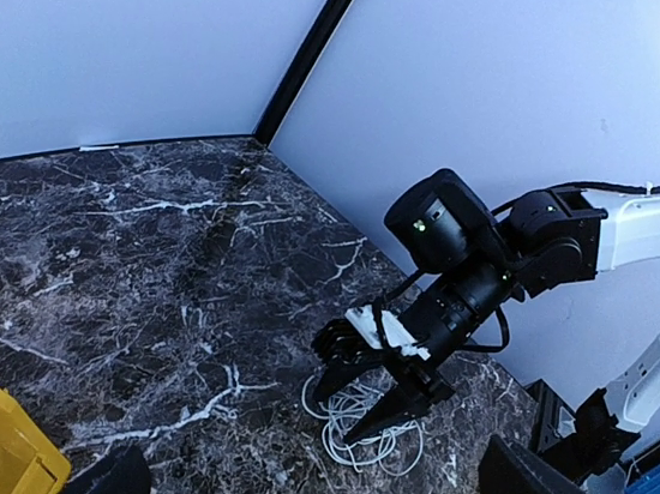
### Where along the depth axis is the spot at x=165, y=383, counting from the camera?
313 mm

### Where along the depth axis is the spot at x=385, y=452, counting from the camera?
377 mm

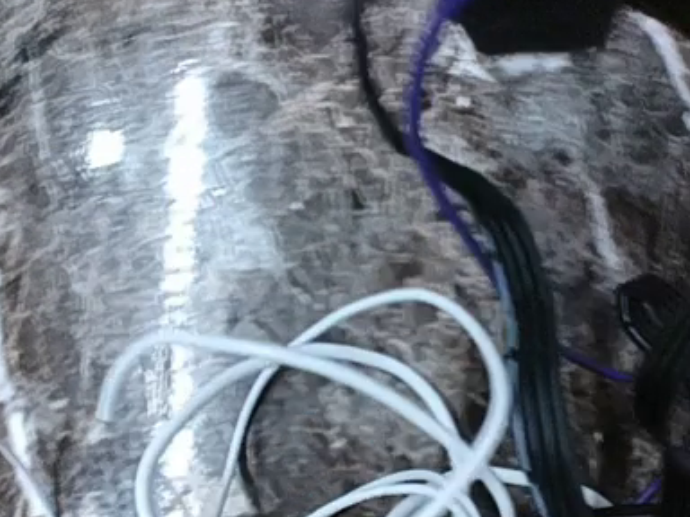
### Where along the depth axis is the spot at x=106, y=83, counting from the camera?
139 mm

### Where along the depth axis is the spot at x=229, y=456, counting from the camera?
117 mm

